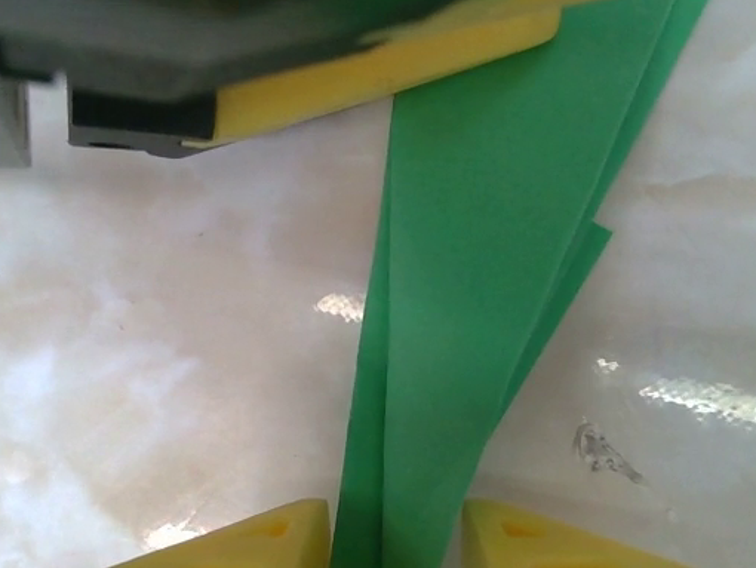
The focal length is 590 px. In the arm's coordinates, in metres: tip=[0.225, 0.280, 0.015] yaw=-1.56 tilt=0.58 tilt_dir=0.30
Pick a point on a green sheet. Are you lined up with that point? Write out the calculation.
Green sheet: at (509, 149)
Going straight down, the gripper lands at: (403, 517)
Offset right in the picture ~ 0.019 m
Offset up in the picture ~ 0.063 m
Picture right, in the arm's axes = (cos(yaw), sin(yaw)) = (cos(-1.56), sin(-1.56)) = (0.011, -1.000)
Picture up, in the arm's axes = (-sin(yaw), cos(yaw)) = (1.000, 0.011)
Move = offset right * picture right + offset up * picture up = 0.019 * (0.011, -1.000) + 0.063 * (1.000, 0.011) = (0.063, -0.018) m
Target = tip + move = (0.225, 0.280) + (0.063, -0.018) = (0.288, 0.262) m
Length of the move = sqrt(0.063**2 + (-0.018)**2) = 0.066 m
Lined up (within 0.02 m)? 0.066 >= 0.02, so no
